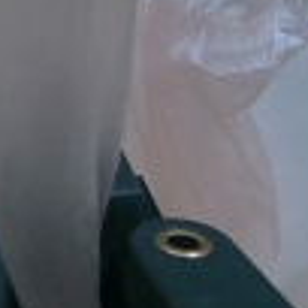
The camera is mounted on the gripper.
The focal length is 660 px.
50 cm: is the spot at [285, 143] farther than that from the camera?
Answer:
Nope
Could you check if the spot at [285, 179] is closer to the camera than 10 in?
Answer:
Yep
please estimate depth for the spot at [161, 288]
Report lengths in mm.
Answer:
72 mm
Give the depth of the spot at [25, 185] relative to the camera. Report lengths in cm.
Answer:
7.3 cm
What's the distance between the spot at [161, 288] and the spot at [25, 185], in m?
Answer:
0.018 m
